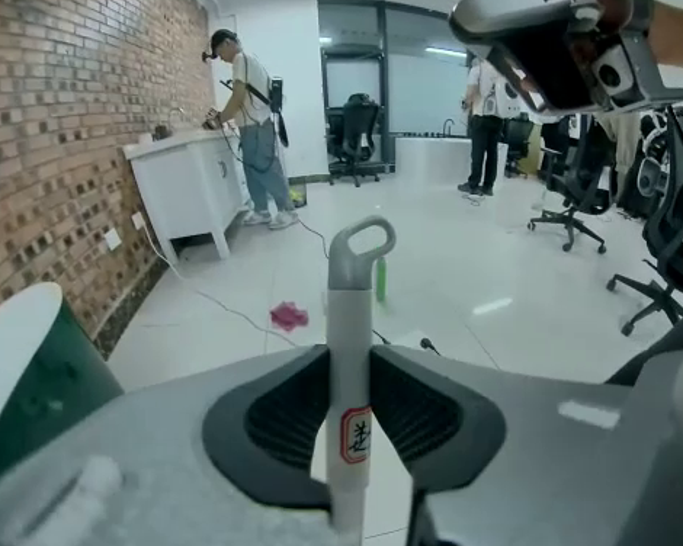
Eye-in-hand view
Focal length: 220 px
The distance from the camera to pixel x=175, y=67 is one hundred nine centimetres.
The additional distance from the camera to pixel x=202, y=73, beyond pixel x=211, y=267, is twenty-five centimetres.
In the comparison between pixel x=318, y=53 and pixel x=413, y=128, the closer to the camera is pixel x=318, y=53.
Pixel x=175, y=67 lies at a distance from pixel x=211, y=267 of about one hundred seventy-eight centimetres.
